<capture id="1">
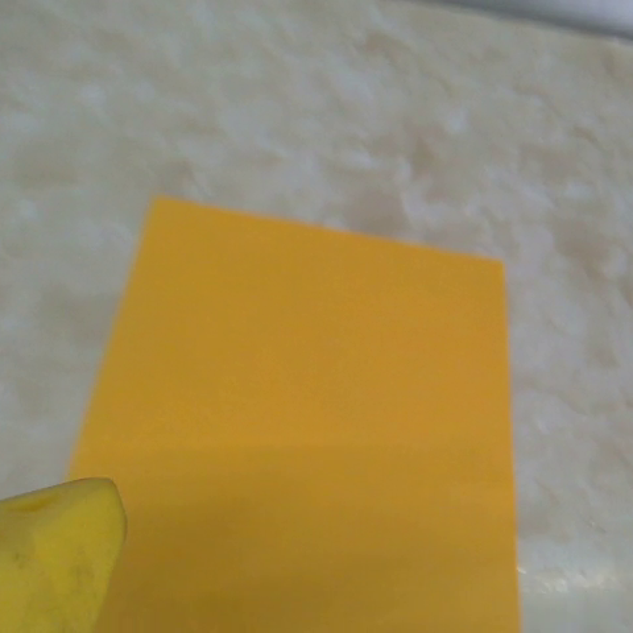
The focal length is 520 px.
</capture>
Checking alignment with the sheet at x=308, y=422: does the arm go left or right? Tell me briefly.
Left.
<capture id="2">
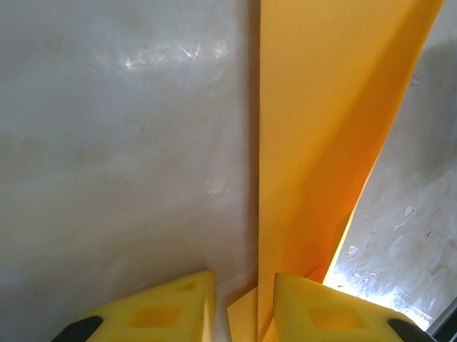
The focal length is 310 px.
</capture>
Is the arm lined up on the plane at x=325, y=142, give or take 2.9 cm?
No.
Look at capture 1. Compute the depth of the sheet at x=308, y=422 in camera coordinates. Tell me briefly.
Maybe 23.9 cm.
